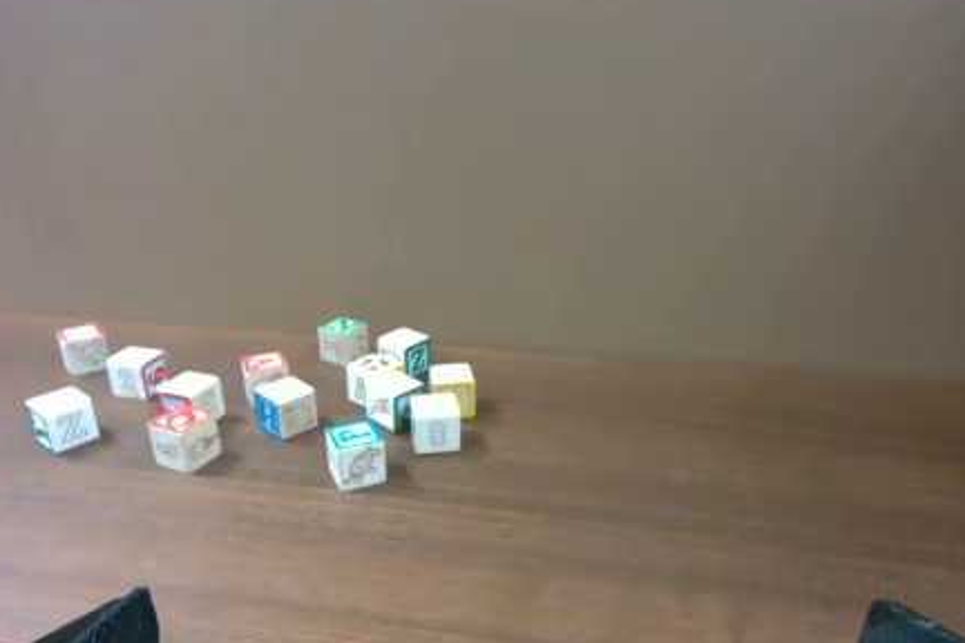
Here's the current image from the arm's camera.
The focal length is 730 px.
> Sweeping across the image from its right edge, which of the bee cube at (83, 338) or the letter cube at (351, 438) would the gripper draw level with first?
The letter cube.
> In a horizontally mirrored copy of this shot, the letter cube at (351, 438) sits on which side of the bee cube at (83, 338), left or right?
Left.
